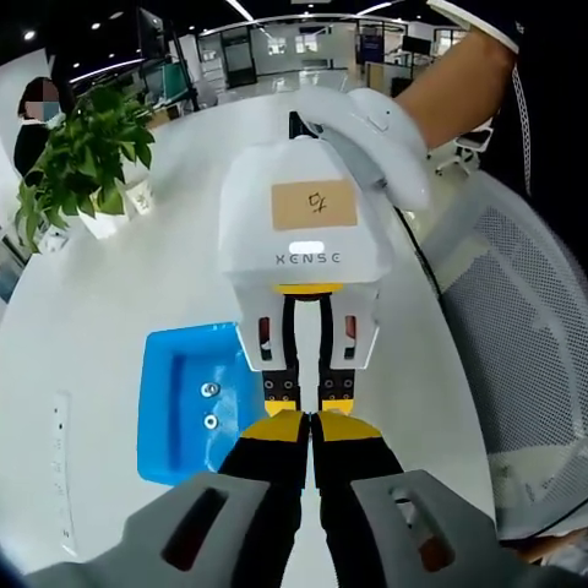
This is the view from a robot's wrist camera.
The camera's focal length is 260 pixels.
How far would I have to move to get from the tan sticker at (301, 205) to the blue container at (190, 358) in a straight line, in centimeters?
28.2 centimeters

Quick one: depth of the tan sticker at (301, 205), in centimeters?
7.4 centimeters

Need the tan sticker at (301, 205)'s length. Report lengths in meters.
0.025 meters

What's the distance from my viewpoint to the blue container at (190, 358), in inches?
11.5 inches

